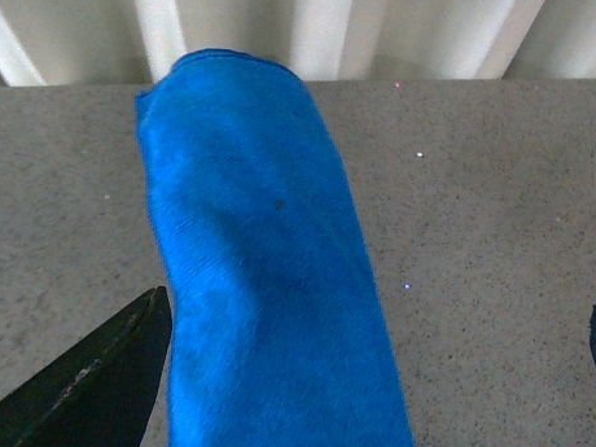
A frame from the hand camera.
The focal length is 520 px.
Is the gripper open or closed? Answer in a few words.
It is open.
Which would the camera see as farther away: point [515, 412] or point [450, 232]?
point [450, 232]
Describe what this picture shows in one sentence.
A long piece of bright blue cloth lies on a speckled grey surface, with dark gripper parts at the left and right edges.
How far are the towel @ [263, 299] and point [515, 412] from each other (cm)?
approx. 24.2 centimeters
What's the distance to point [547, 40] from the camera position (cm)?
approx. 55.0 centimeters
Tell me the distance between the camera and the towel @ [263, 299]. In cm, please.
approx. 25.3 centimeters
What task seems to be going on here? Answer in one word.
Folding
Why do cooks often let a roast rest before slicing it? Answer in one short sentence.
Resting helps the meat keep its juices when it is cut.
